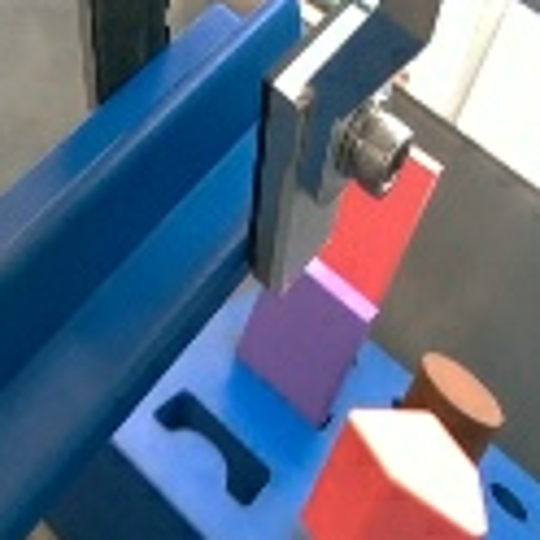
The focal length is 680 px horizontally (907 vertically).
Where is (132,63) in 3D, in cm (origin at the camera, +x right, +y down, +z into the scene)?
(-2.9, -3.3, 14.2)

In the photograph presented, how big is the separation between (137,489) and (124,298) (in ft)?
0.501

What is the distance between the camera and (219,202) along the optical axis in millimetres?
139

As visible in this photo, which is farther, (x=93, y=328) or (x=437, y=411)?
(x=437, y=411)

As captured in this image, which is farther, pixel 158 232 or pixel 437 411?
pixel 437 411

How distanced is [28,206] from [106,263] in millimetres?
17

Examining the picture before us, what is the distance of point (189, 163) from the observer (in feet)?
0.454

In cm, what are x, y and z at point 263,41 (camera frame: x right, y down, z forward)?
(-0.2, -3.7, 14.9)

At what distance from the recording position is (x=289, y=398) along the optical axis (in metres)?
0.350

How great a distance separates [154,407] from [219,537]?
5.7cm

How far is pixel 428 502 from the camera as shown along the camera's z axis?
243 millimetres

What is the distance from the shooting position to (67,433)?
0.355 ft

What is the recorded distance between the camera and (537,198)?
1.811 ft

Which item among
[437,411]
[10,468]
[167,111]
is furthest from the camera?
[437,411]

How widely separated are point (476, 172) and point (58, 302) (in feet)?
1.626

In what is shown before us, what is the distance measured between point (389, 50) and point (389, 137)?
1.0cm

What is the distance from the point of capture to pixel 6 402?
111 mm

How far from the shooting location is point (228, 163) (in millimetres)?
146

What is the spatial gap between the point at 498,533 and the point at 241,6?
0.441 metres

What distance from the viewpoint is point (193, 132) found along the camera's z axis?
13.7 centimetres

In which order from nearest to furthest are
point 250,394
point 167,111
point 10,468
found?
point 10,468 < point 167,111 < point 250,394

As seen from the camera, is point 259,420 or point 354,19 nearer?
point 354,19

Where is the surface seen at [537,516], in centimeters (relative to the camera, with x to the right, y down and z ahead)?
(14.7, 10.3, 39.9)
